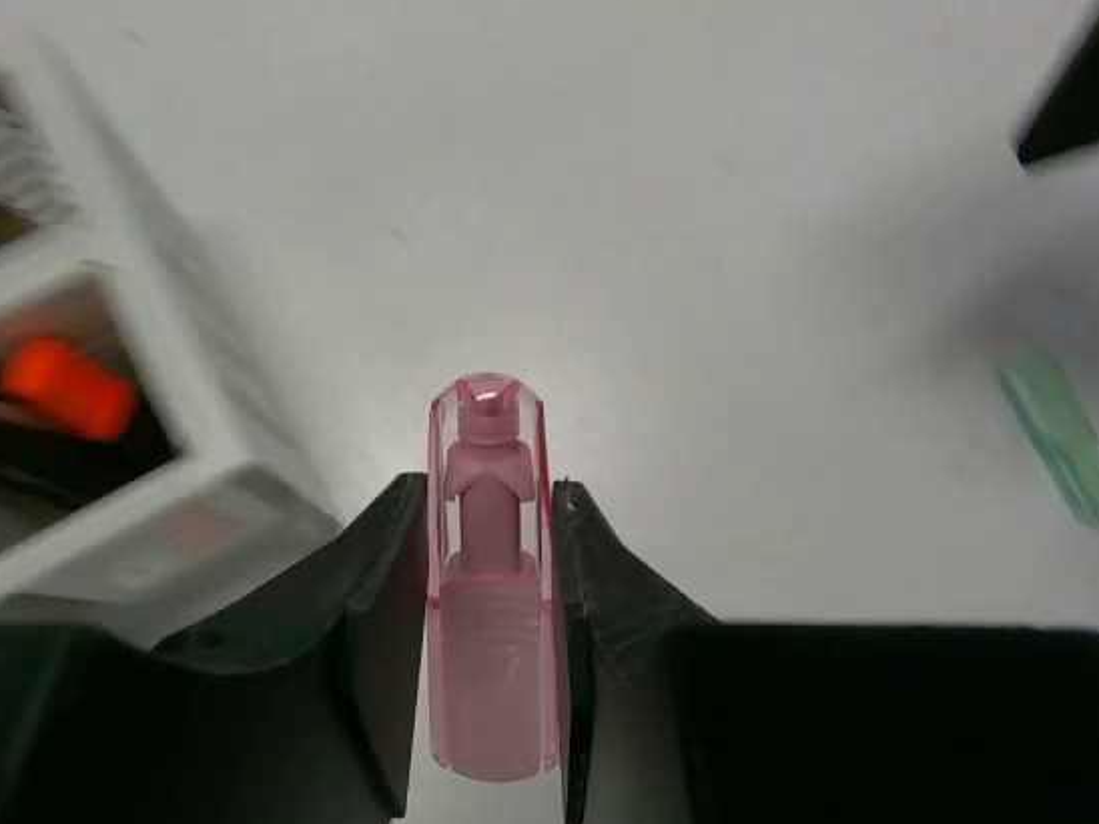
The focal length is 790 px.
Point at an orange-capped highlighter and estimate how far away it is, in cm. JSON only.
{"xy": [63, 383], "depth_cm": 26.2}
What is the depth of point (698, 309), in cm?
40.8
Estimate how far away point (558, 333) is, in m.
0.402
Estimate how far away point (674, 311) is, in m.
0.407
